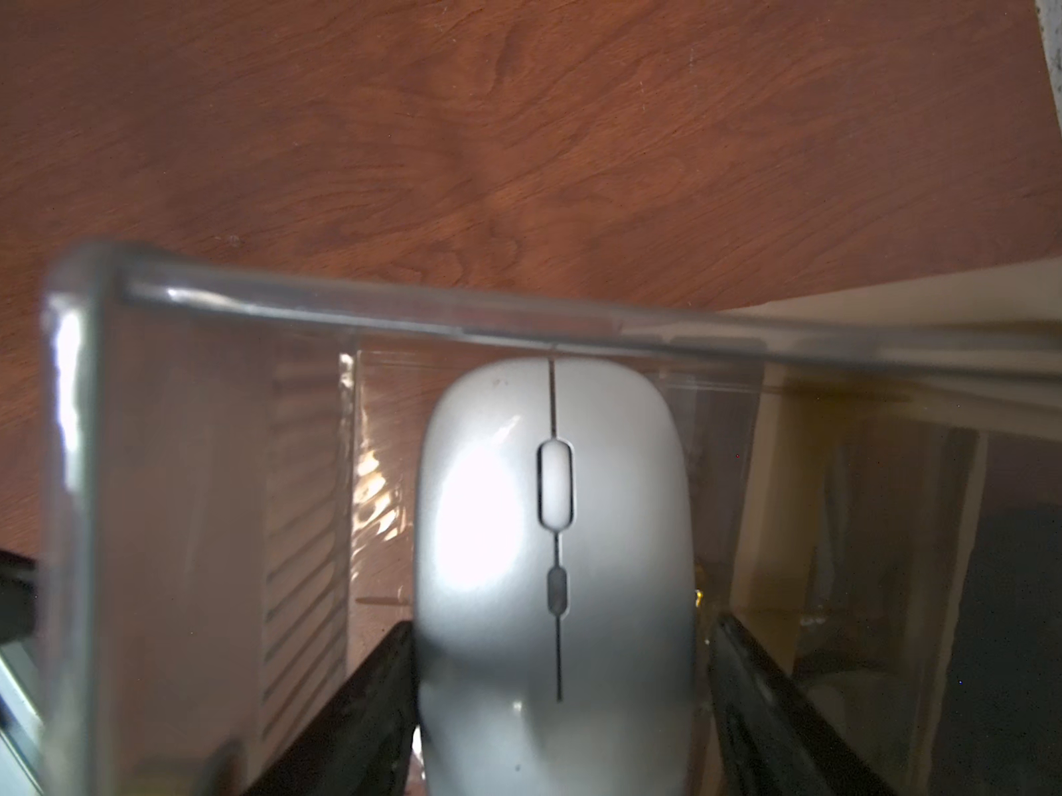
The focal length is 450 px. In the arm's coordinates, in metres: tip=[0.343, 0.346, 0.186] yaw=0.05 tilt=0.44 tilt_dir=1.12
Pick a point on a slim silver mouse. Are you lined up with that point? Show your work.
Slim silver mouse: pixel (554, 523)
Where the gripper would land: (576, 647)
Gap right in the image ~ -0.007 m
Gap up in the image ~ 0.028 m
Image right, in the arm's axes = (cos(yaw), sin(yaw)) = (cos(0.05), sin(0.05)) = (0.999, 0.050)
Image up, in the arm's axes = (-sin(yaw), cos(yaw)) = (-0.050, 0.999)
Move = gap right * image right + gap up * image up = -0.007 * (0.999, 0.050) + 0.028 * (-0.050, 0.999) = (-0.008, 0.028) m
Goal = tip + move = (0.343, 0.346) + (-0.008, 0.028) = (0.335, 0.374) m
Distance to move = sqrt((-0.008)**2 + 0.028**2) = 0.029 m
Lined up (within 0.02 m)? 0.029 >= 0.02, so no
